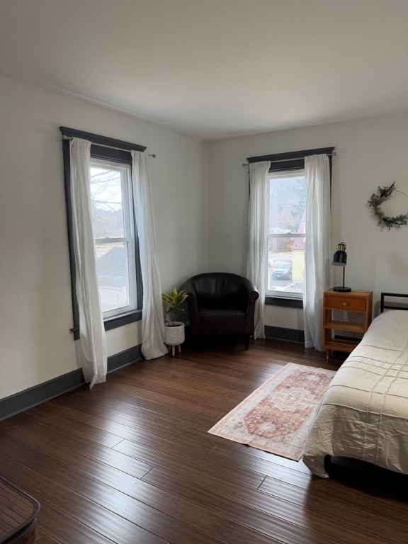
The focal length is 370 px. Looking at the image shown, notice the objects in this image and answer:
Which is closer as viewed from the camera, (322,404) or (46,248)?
(322,404)

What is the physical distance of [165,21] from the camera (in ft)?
6.91

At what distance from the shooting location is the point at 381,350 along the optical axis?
2881mm

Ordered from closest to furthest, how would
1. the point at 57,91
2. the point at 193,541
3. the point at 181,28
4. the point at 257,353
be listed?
the point at 193,541 < the point at 181,28 < the point at 57,91 < the point at 257,353

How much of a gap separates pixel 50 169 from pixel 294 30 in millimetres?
2193

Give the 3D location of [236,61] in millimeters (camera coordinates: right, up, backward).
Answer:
(231, 1503, -2652)

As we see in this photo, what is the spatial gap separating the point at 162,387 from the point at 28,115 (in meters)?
2.62

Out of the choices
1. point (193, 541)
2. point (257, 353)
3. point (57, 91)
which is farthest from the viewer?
point (257, 353)

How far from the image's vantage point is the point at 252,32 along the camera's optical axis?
7.34 ft

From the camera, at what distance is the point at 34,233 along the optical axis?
3.10 metres

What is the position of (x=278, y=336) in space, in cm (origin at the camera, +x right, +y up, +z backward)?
(99, -85, -489)

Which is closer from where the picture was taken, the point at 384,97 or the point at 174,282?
the point at 384,97

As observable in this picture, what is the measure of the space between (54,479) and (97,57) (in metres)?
2.74

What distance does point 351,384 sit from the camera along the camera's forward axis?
2275 millimetres

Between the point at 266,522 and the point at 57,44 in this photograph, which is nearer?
the point at 266,522

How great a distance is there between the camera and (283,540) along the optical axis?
1.77 metres

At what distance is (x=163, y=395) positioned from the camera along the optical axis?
10.9ft

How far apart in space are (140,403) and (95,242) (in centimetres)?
163

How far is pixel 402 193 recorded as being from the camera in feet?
13.2

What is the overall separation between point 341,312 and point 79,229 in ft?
10.1

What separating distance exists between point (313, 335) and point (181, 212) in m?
2.26

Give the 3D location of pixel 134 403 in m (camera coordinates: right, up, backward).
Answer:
(-0.59, -1.12, -3.17)

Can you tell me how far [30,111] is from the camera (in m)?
3.04
